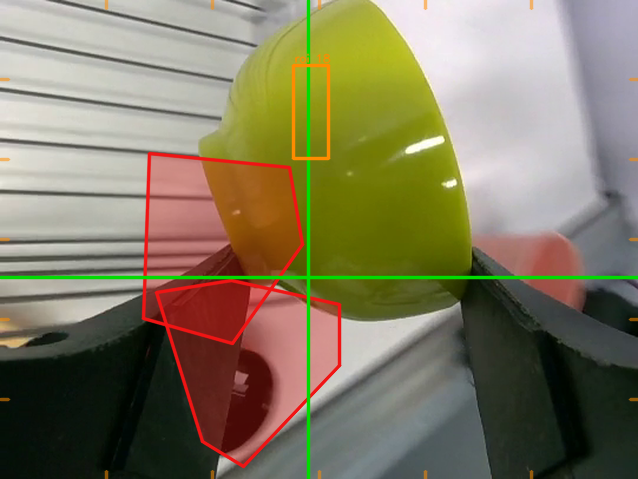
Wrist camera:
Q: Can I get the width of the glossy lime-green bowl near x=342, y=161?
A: 2.5 inches.
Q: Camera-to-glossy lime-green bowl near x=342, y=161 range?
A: 4.4 inches.
